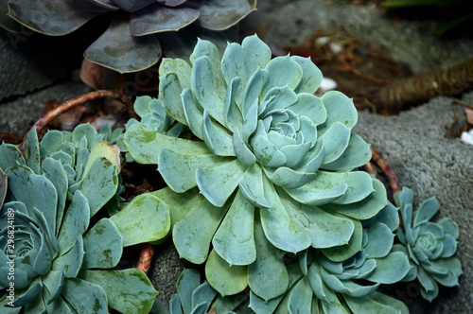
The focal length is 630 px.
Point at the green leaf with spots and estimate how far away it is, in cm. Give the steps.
Location: (143, 220)
Edge pixels: (118, 230), (168, 210)
Apparent size = √((168 - 118)² + (230 - 210)²) = 54 px
Physical size ≈ 3.1 cm
Distance = focal length × physical size / apparent size = 630 × 3.1 / 54 = 36.2 cm
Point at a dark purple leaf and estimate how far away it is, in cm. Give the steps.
Location: (124, 49)
Edge pixels: (88, 47), (160, 52)
Apparent size = √((160 - 88)² + (52 - 47)²) = 72 px
Physical size ≈ 4.9 cm
Distance = focal length × physical size / apparent size = 630 × 4.9 / 72 = 42.9 cm
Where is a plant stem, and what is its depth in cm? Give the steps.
Location: (79, 102)
Edge pixels: (23, 139), (127, 95)
Apparent size = √((127 - 23)² + (139 - 95)²) = 113 px
Physical size ≈ 7.5 cm
Distance = focal length × physical size / apparent size = 630 × 7.5 / 113 = 41.8 cm
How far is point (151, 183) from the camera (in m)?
0.431
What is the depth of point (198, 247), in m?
0.370
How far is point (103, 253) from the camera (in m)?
0.355
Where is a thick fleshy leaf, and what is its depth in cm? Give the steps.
Location: (267, 268)
Edge pixels: (257, 218), (271, 298)
Apparent size = √((271 - 257)² + (298 - 218)²) = 81 px
Physical size ≈ 4.9 cm
Distance = focal length × physical size / apparent size = 630 × 4.9 / 81 = 38.1 cm
